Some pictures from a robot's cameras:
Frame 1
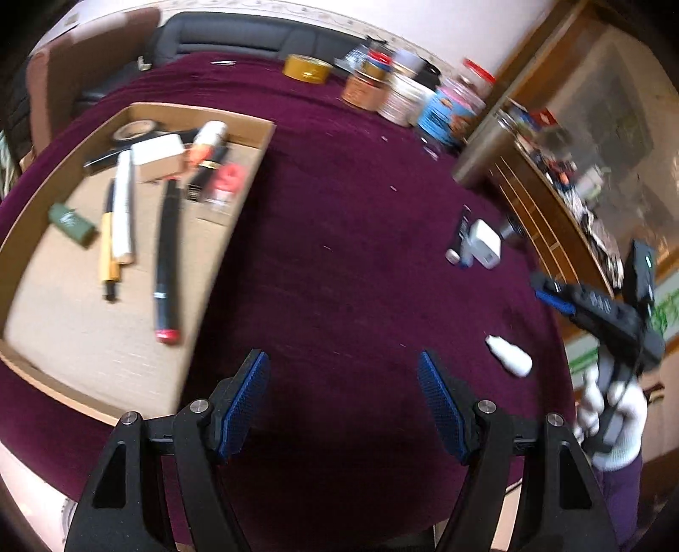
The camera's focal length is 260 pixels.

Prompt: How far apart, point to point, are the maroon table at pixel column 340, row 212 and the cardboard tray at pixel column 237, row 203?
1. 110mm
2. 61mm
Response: 1. 110mm

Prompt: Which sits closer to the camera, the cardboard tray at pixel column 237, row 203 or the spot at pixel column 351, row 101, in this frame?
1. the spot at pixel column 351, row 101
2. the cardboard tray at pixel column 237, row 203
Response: 2. the cardboard tray at pixel column 237, row 203

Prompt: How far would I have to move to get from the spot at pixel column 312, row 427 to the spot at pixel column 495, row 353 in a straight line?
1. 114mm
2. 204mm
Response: 2. 204mm

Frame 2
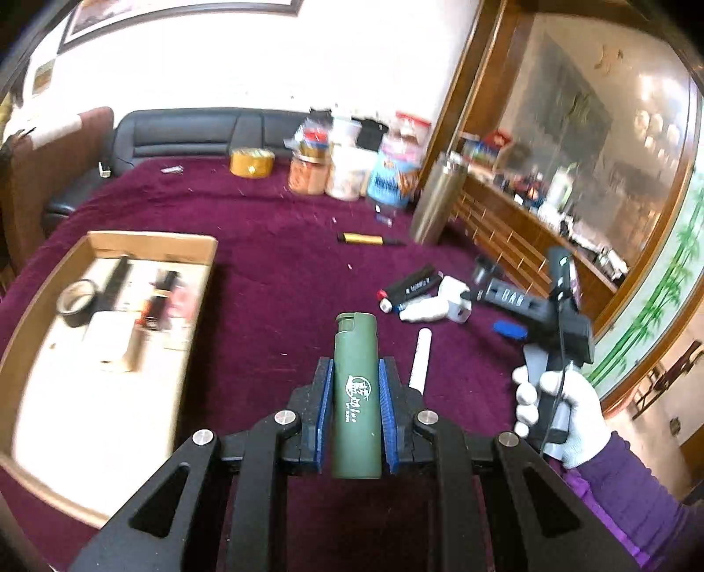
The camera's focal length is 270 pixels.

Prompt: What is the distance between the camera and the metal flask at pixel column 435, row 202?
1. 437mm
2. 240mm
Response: 1. 437mm

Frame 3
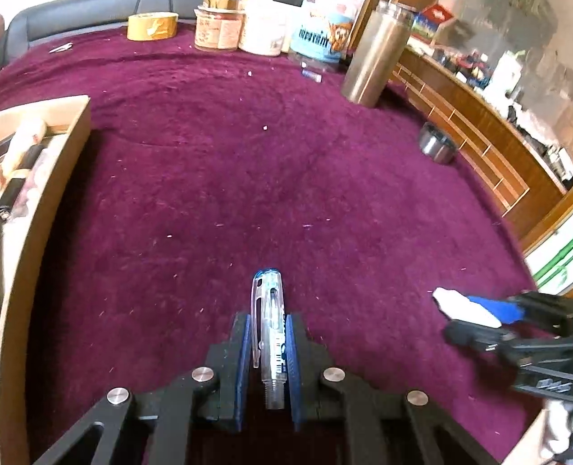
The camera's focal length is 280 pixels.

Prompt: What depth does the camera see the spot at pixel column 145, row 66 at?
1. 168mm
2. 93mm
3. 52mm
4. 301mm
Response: 4. 301mm

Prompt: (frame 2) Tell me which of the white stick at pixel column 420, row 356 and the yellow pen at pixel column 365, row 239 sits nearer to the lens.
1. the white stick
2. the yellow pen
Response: 1. the white stick

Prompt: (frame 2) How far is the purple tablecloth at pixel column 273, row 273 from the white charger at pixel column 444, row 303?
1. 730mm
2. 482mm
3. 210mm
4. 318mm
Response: 3. 210mm

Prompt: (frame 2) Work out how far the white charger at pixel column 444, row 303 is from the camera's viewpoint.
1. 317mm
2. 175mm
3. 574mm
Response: 1. 317mm

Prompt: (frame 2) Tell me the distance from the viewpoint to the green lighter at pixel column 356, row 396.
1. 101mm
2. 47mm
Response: 1. 101mm

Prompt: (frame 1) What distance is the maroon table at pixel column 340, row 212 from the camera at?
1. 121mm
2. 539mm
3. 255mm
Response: 3. 255mm

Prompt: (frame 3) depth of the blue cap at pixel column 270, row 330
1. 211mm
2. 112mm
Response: 2. 112mm

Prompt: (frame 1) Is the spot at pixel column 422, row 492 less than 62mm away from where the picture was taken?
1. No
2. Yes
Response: 1. No

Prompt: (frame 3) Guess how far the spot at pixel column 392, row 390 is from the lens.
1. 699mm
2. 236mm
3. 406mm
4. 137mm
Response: 4. 137mm

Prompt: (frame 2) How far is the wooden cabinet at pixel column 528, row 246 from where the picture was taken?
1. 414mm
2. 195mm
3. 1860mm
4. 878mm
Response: 4. 878mm

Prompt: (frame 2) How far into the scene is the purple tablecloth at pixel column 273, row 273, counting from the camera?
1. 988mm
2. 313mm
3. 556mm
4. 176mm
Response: 2. 313mm

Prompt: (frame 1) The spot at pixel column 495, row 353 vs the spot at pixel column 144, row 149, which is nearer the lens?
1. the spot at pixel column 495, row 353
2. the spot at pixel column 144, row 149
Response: 2. the spot at pixel column 144, row 149

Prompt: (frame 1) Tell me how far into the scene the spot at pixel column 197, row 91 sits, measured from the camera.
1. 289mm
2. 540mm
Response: 1. 289mm

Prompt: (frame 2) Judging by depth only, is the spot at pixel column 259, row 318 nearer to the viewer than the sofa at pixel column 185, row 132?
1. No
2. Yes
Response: 2. Yes

